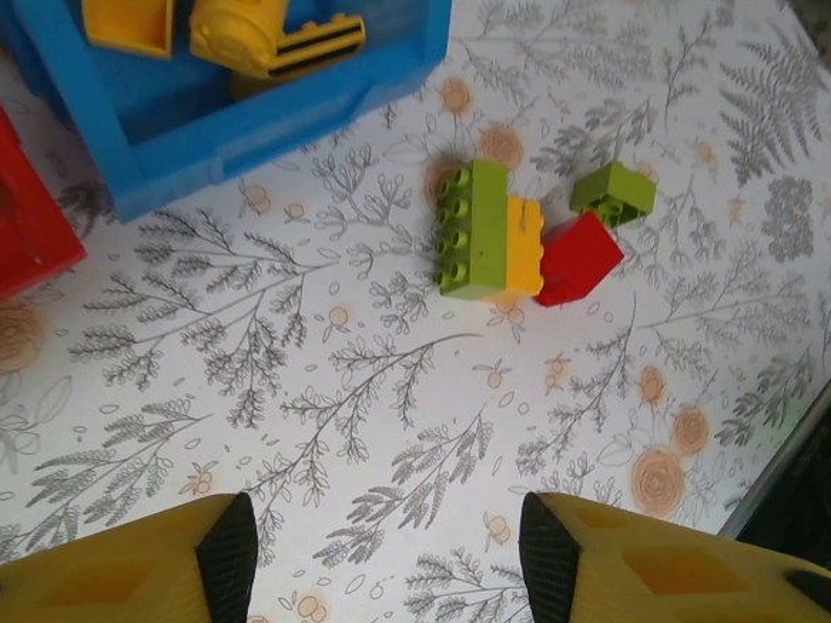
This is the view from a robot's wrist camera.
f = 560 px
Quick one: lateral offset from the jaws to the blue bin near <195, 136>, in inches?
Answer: left 2.7 in
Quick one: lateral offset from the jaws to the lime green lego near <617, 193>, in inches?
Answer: right 4.9 in
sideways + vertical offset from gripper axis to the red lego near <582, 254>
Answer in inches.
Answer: right 4.0 in, down 0.9 in
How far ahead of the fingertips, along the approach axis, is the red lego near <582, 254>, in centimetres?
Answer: 20.0 cm
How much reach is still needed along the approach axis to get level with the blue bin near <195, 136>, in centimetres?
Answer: 13.9 cm
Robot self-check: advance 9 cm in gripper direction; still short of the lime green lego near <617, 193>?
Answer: yes
